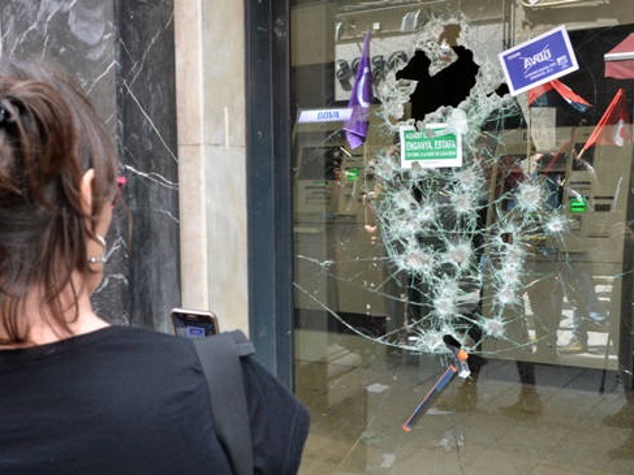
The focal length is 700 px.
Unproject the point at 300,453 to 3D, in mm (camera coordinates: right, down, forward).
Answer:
(-29, 356, 1154)

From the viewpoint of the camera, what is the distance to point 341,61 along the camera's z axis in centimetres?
338

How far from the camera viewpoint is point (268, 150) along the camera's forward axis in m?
3.46

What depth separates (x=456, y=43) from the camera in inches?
123

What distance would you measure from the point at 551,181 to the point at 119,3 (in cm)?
198

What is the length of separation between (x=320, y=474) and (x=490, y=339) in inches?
44.2

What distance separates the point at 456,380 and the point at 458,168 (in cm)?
97

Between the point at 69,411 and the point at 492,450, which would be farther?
the point at 492,450

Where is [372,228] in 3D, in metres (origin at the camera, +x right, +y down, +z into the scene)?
(0.26, -0.04, 3.38)

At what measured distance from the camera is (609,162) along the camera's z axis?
9.50ft

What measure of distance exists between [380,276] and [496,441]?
0.92 meters

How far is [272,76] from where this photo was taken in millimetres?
3446

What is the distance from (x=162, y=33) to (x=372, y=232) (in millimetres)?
1353

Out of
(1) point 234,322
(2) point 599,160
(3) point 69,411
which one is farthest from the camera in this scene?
(1) point 234,322

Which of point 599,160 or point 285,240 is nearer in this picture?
point 599,160

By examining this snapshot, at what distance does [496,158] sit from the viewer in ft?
10.2

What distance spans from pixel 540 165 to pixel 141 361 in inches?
93.3

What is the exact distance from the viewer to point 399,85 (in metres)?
3.26

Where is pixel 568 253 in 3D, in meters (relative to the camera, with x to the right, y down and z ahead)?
(1.05, 0.07, 3.02)

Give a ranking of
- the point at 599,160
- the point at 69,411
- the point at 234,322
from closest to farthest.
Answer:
the point at 69,411 → the point at 599,160 → the point at 234,322

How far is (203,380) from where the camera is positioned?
3.47ft

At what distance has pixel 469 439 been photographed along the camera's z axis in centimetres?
331

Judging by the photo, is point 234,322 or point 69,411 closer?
point 69,411
